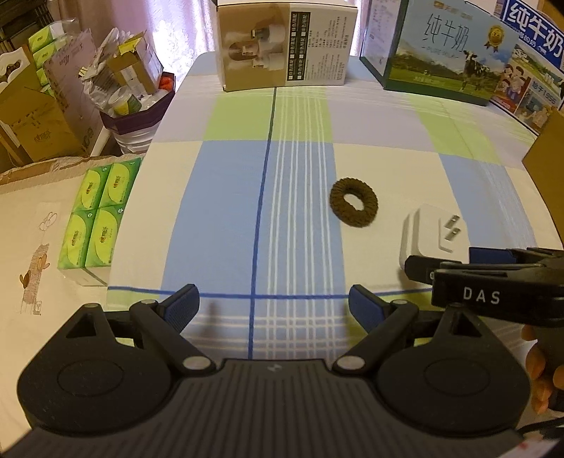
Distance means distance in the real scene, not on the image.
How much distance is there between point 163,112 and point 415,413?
0.91 m

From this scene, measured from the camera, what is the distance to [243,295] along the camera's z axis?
0.643ft

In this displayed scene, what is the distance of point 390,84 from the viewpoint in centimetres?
35.0

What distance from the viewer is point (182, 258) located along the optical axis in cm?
21.0

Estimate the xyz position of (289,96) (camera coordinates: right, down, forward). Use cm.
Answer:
(2.1, -17.8, 33.5)

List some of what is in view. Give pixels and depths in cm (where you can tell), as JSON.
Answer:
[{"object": "table", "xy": [229, 183], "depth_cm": 25.2}, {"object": "brown knitted hair tie", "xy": [354, 203]}, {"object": "white square plug adapter", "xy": [434, 236], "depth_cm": 18.6}, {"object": "brown-and-white product box", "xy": [285, 44], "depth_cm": 28.6}, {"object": "milk carton box", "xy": [444, 53], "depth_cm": 28.8}]

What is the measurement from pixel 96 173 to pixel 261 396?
0.64 m

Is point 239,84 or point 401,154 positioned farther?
point 239,84

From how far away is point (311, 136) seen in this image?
28.9cm

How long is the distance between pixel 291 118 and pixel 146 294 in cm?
25.3

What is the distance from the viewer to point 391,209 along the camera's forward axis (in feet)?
0.79

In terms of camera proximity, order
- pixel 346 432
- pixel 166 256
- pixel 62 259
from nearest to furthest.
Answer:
pixel 346 432 < pixel 166 256 < pixel 62 259

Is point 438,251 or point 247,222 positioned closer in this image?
point 438,251

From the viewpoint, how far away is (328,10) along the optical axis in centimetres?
24.7

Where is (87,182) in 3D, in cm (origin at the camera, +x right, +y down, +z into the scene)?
(-43.3, -9.8, 49.1)

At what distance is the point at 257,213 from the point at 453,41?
16.19 inches

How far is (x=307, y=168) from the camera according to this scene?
0.26 metres

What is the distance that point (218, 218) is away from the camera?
0.23 m
